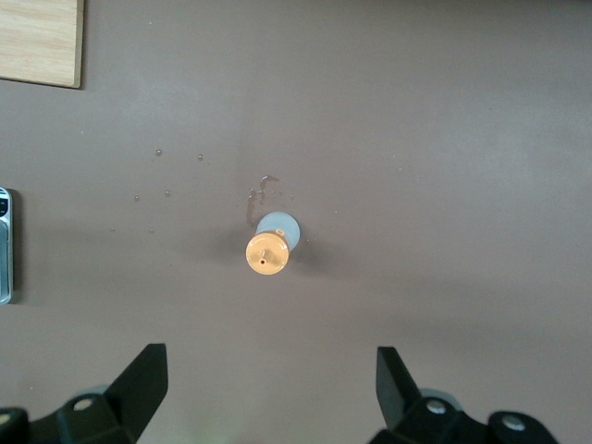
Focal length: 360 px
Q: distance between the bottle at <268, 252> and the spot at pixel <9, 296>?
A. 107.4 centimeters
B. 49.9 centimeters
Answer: B
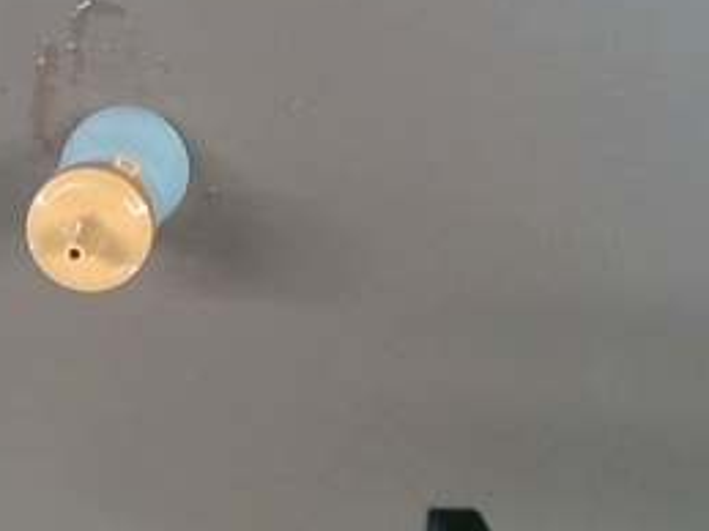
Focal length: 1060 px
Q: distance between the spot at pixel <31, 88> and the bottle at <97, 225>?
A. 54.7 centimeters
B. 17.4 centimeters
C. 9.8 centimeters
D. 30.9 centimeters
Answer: B
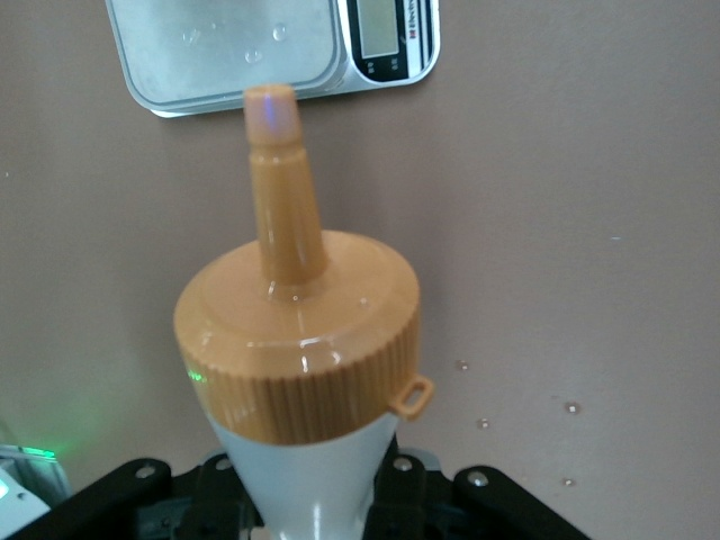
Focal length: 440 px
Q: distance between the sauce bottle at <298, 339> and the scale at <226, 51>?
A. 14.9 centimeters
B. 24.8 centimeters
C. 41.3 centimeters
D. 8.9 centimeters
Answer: B
